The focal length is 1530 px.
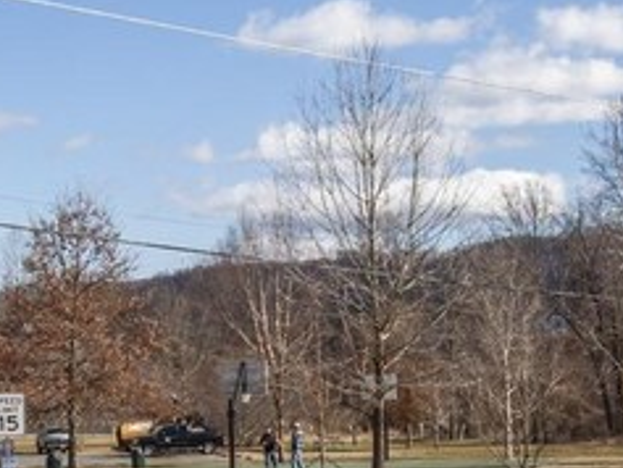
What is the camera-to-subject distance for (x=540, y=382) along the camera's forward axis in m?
58.2

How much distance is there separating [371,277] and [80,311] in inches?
319

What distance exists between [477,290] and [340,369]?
8.20 meters

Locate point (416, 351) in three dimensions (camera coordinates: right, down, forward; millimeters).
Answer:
(3440, 3848, 50239)

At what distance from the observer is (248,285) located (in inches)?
2865

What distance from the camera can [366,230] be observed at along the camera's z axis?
43.6m

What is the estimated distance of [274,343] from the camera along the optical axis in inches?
2443

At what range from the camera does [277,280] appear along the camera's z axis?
65105mm

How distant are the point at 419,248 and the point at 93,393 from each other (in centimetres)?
1011

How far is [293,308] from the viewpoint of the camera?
6816cm

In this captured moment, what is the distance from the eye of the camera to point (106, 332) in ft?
135

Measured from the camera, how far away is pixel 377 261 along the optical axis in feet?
143

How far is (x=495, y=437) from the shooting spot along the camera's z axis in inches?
3127

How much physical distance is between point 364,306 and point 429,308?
10097 millimetres

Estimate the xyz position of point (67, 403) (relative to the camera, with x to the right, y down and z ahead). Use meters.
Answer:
(-6.62, 4.59, 40.91)

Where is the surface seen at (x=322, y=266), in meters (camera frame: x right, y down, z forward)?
(0.29, 0.95, 43.78)
